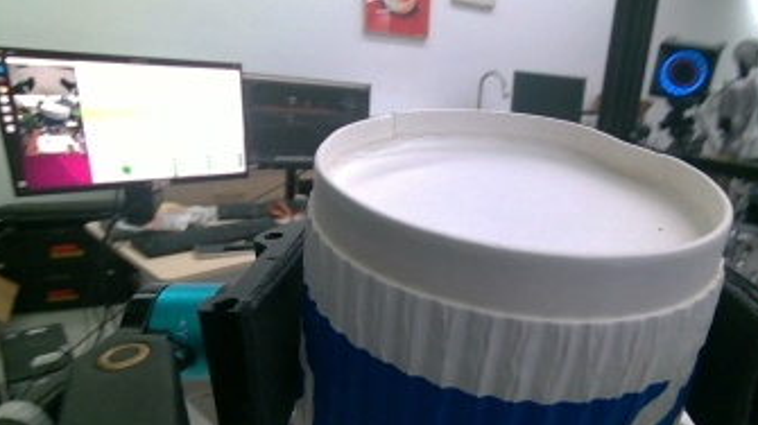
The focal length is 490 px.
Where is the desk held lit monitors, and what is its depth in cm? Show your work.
Position in the image: (121, 118)
Opposite edges: (109, 188), (119, 55)
Size in the image = √((119 - 109)² + (188 - 55)²) = 133 px
Physical size ≈ 36.4 cm
Depth = focal length · physical size / size in the image = 490 · 36.4 / 133 = 134.1 cm
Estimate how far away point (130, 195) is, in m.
1.49
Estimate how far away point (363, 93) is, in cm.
186.8
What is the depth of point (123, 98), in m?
1.34
